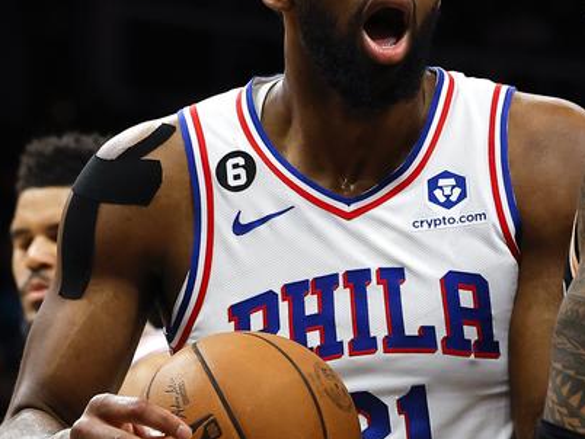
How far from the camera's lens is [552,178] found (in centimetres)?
685

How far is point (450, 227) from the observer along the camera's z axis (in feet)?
22.6

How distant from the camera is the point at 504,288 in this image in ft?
22.4

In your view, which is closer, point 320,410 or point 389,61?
point 320,410

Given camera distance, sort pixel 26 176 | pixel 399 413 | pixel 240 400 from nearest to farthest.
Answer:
1. pixel 240 400
2. pixel 399 413
3. pixel 26 176

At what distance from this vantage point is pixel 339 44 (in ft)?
23.0

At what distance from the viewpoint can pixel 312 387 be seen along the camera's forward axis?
5.86m

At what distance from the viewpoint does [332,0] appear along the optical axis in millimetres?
7019

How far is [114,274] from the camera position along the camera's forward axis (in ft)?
22.6

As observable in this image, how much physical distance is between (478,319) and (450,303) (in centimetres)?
7

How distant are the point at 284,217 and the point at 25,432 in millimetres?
796

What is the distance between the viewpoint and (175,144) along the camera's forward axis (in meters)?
7.14

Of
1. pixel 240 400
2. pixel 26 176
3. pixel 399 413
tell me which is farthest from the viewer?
pixel 26 176

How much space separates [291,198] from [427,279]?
0.41 meters

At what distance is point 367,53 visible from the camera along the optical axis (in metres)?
6.90

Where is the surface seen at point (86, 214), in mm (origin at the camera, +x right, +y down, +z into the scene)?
(-427, -11, 6916)

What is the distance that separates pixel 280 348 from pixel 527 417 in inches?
35.7

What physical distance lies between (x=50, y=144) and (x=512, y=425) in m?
4.15

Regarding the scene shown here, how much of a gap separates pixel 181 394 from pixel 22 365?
4.29ft

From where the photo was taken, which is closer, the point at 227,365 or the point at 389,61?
the point at 227,365

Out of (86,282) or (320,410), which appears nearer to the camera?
(320,410)

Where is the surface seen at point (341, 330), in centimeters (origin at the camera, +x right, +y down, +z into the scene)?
(10, 23, 677)

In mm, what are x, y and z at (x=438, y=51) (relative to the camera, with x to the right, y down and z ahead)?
(1212, -1394, 27565)
